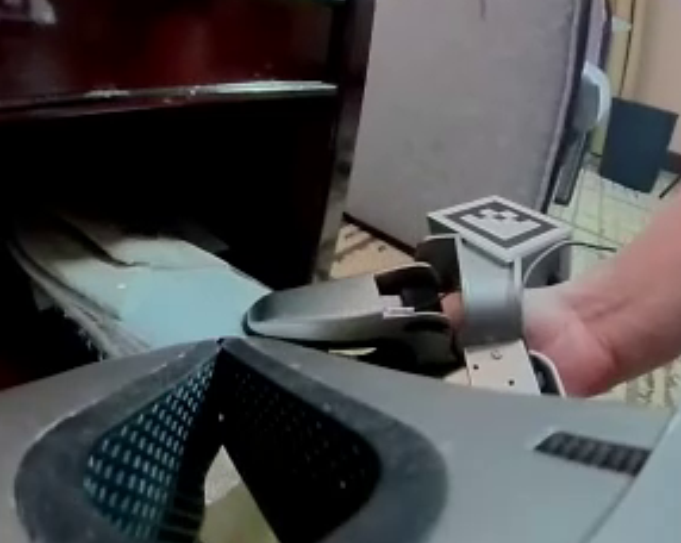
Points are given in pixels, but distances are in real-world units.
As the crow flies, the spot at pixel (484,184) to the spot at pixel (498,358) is 41.5 centimetres.
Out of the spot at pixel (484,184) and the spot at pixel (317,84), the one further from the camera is the spot at pixel (484,184).
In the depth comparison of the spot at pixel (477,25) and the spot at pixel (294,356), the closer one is the spot at pixel (294,356).
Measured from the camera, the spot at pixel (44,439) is 5.2 centimetres away.
